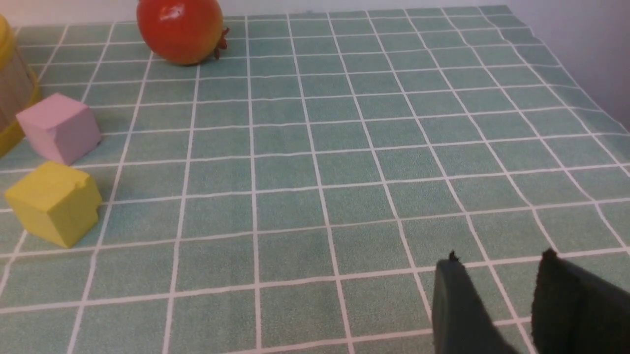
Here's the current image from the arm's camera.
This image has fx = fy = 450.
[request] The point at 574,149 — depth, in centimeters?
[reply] 36.9 cm
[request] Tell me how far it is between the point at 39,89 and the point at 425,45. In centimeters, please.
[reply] 38.3 cm
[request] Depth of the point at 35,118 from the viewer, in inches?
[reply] 12.5 in
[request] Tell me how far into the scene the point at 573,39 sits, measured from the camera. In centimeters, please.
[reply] 56.8 cm
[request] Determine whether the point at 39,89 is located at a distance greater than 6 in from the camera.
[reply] Yes
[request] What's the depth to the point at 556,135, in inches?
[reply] 15.1 in
